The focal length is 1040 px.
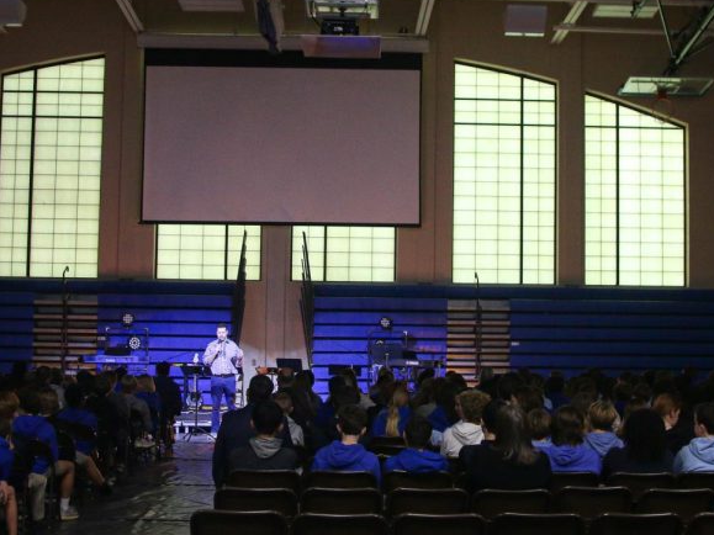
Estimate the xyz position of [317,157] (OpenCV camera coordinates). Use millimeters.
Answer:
(-665, -1841, 17468)

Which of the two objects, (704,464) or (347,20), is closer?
(704,464)

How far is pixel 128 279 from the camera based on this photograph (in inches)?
735

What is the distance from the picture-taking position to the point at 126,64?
63.0ft

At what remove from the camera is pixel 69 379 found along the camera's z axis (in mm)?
12482

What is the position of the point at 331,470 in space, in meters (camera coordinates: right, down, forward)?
(-0.16, 1.25, 6.36)

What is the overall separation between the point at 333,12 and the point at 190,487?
548cm

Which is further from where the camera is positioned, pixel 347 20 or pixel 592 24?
pixel 592 24

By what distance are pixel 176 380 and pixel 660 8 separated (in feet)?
32.3

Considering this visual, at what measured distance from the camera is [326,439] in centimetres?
867

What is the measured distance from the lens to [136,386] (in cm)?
1328

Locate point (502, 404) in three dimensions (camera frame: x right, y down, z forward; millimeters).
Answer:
(853, 809, 6115)

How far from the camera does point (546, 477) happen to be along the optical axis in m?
5.90

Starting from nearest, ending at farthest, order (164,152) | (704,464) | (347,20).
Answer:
(704,464) → (347,20) → (164,152)

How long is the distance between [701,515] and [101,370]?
45.7 ft

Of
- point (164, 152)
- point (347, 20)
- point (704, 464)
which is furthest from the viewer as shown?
point (164, 152)

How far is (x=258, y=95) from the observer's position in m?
17.5

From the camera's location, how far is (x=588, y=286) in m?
19.3

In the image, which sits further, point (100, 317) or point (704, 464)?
point (100, 317)

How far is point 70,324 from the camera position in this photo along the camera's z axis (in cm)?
1826

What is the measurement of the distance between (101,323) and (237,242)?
9.49 feet

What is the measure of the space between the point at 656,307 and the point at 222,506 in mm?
14840

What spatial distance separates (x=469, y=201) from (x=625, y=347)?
153 inches
